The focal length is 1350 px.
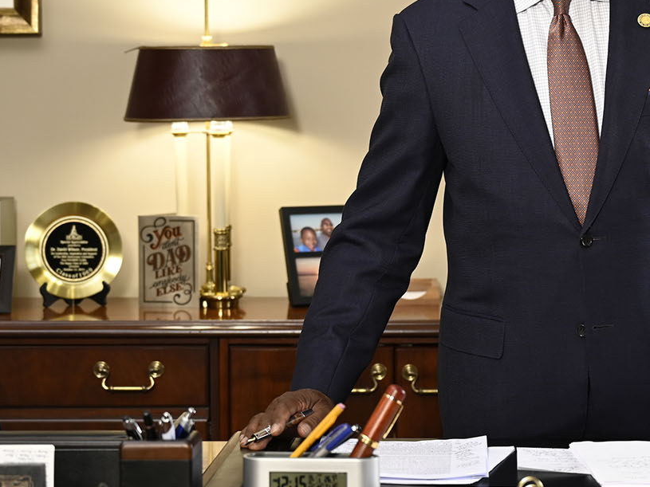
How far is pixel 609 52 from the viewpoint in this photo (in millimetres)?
2122

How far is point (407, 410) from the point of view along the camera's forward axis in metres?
3.21

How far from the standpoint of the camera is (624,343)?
6.89 ft

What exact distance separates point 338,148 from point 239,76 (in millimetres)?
459

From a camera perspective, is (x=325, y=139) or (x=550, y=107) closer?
(x=550, y=107)

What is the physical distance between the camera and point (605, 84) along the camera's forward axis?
83.1 inches

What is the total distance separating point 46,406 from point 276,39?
1139 millimetres

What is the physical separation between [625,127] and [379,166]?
406 millimetres

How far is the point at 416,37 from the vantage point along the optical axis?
2.22 m

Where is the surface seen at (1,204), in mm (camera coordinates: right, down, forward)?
(-838, -104, 3627)

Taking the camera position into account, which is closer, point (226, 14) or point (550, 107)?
point (550, 107)

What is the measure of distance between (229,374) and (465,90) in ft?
4.23

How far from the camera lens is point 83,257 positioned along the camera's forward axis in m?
3.53

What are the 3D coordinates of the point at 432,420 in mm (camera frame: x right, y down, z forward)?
(256, 419, 3207)

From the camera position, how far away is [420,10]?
7.33ft

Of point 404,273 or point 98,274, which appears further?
point 98,274

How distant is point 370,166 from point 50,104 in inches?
69.6

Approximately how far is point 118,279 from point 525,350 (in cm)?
184

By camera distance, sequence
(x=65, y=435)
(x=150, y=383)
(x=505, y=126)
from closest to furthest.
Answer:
(x=65, y=435) → (x=505, y=126) → (x=150, y=383)

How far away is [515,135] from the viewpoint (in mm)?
2123

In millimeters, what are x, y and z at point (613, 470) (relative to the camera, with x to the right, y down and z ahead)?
(366, 289, 1696)

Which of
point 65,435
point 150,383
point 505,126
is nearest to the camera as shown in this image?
point 65,435

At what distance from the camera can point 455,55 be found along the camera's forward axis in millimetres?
2180
